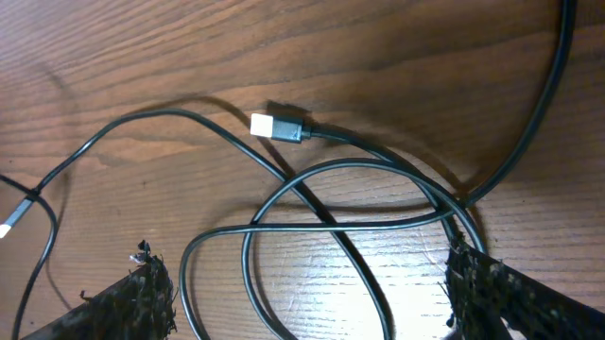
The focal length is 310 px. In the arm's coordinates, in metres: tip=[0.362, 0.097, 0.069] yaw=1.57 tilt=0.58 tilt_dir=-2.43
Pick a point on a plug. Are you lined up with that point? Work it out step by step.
Plug: pixel (285, 128)
Going straight down, the gripper lands at: (355, 234)
Gap right in the picture ~ -0.038 m
Gap up in the picture ~ 0.057 m
Picture right, in the arm's axes = (cos(yaw), sin(yaw)) = (cos(1.57), sin(1.57)) = (0.001, 1.000)
Picture up, in the arm's axes = (-sin(yaw), cos(yaw)) = (-1.000, 0.001)
Move = gap right * picture right + gap up * picture up = -0.038 * (0.001, 1.000) + 0.057 * (-1.000, 0.001) = (-0.057, -0.038) m
New position = tip + move = (0.362, 0.097) + (-0.057, -0.038) = (0.305, 0.059) m
Length of the move = sqrt((-0.057)**2 + (-0.038)**2) = 0.069 m
Lined up (within 0.02 m)? 0.069 >= 0.02, so no
